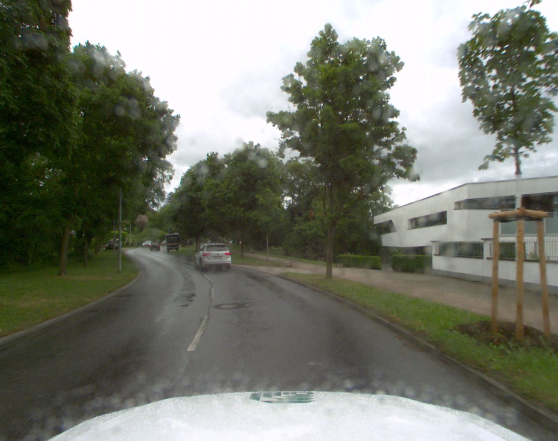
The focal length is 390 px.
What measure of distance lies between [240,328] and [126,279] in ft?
36.5

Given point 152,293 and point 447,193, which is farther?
point 447,193

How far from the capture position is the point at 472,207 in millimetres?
28838

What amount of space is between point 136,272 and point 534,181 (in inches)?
1093

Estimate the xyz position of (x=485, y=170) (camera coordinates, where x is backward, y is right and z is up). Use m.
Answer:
(-5.83, 3.02, 0.71)

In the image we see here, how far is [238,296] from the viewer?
1180cm

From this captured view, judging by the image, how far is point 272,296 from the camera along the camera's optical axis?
11.4 m

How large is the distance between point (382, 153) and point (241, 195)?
24.3m

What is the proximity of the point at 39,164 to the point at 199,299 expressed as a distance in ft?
32.3

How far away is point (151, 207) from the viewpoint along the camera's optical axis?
38.2 metres

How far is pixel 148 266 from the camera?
2807cm

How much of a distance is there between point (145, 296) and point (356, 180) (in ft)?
30.0

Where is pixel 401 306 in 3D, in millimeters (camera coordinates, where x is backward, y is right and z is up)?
(-8030, 2528, -1763)

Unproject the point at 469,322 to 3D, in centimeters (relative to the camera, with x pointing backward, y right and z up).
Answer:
(-593, 291, -154)

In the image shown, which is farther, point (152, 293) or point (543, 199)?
point (543, 199)

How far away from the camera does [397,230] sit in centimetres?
4577

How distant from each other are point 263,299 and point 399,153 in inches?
297

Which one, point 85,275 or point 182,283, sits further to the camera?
point 85,275

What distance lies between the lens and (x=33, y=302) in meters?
9.50

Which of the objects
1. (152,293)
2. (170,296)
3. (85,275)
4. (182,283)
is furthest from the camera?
(85,275)

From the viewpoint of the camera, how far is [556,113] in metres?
5.11

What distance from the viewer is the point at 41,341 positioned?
660cm

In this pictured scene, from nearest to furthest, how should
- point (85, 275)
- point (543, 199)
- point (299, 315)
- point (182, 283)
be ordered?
1. point (299, 315)
2. point (182, 283)
3. point (85, 275)
4. point (543, 199)
